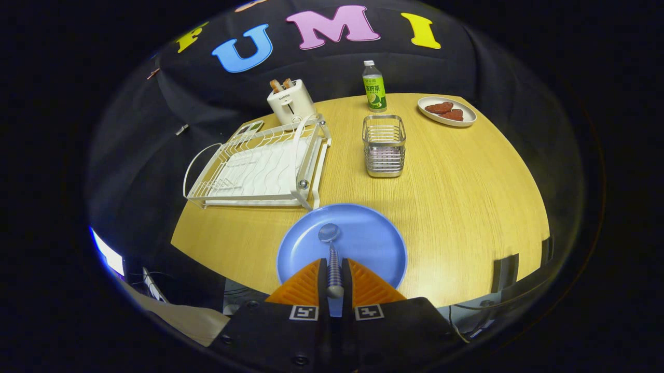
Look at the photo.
closest to lens, the spot at (347, 88) or the table near (467, 197) ... the table near (467, 197)
the spot at (299, 228) observed depth ... 288 mm
more remote of the spot at (207, 258) and the spot at (230, 83) ... the spot at (230, 83)
the spot at (371, 296) depth ... 80 mm
the spot at (230, 83) to the spot at (299, 228) straight line ... 919 mm
camera range to the spot at (260, 172) ... 435 mm
lens-to-spot at (276, 144) distance ... 499 mm
dist the spot at (260, 172) to the table near (467, 197) ... 496 mm
